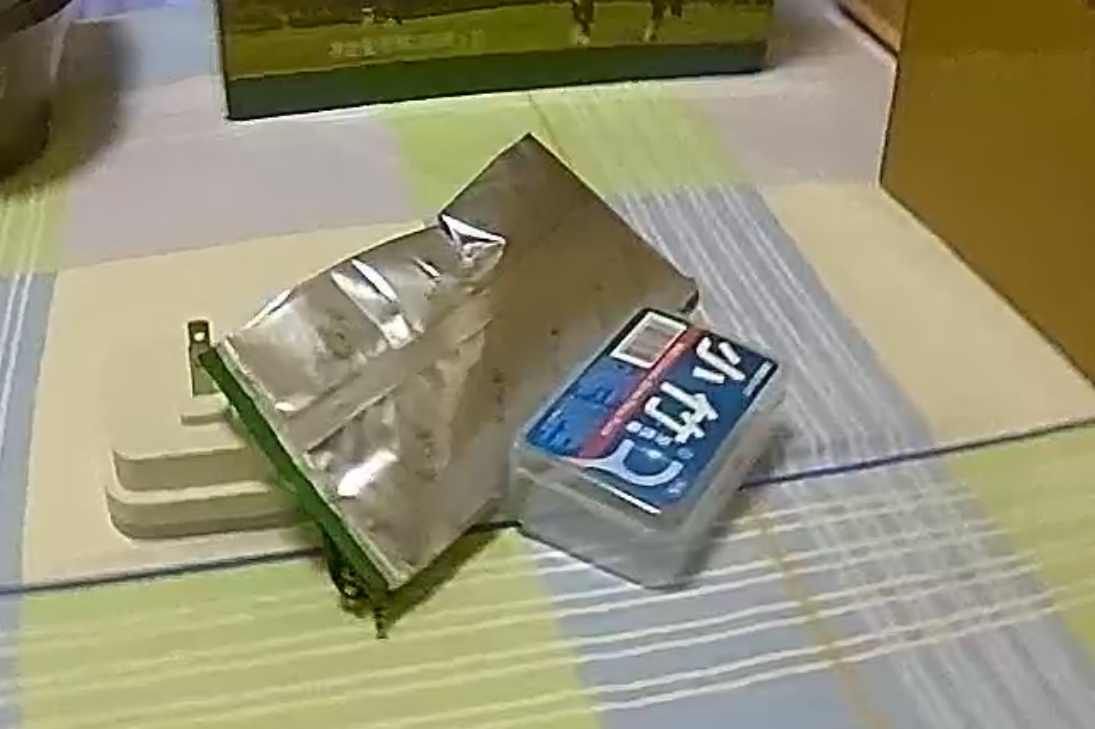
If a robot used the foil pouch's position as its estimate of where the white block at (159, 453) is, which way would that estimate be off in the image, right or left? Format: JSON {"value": "right"}
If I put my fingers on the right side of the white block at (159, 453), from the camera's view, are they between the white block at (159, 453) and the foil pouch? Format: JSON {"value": "yes"}
